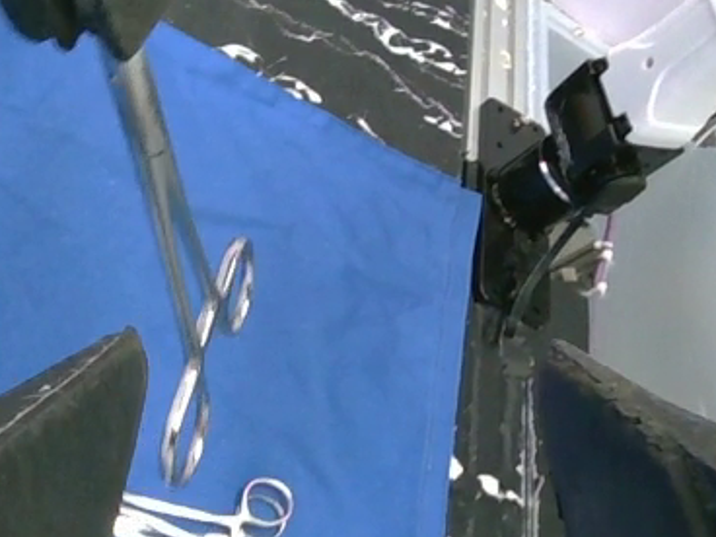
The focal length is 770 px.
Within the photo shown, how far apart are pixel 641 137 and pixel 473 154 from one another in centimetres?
16.2

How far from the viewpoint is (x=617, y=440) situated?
4.19 inches

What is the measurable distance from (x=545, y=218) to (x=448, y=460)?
203 millimetres

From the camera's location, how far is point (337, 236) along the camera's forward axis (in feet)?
1.625

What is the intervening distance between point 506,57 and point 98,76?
396mm

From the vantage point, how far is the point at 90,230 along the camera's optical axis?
40.6cm

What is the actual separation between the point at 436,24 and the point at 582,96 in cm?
20.7

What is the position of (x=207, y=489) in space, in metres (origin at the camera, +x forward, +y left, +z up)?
(0.385, 0.076, -0.112)

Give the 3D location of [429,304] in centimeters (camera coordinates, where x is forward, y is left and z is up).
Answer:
(51.7, -4.8, -2.4)

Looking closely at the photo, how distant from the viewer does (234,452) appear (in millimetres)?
401

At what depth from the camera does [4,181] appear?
1.280 ft

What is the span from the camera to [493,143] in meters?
0.631

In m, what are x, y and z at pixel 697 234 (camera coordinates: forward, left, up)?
(0.766, -0.339, 0.034)

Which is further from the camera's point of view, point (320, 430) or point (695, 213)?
point (695, 213)

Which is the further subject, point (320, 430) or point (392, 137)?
point (392, 137)

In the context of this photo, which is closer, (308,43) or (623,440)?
(623,440)

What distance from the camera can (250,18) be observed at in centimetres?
54.5

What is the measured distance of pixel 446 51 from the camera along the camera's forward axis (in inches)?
25.94

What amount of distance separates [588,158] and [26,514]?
46.0 cm

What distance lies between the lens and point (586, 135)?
502 mm

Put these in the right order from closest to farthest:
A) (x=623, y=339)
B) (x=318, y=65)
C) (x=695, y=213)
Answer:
(x=318, y=65), (x=623, y=339), (x=695, y=213)

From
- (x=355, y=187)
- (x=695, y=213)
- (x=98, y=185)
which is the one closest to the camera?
(x=98, y=185)

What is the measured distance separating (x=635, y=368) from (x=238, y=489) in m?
0.370
